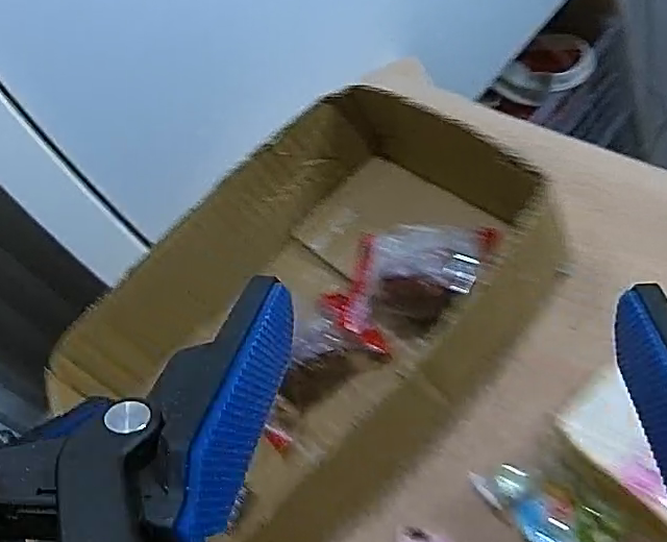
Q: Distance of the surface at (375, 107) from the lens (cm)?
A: 37.0
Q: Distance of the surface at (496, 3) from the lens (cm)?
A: 55.9
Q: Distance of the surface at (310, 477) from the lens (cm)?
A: 24.6
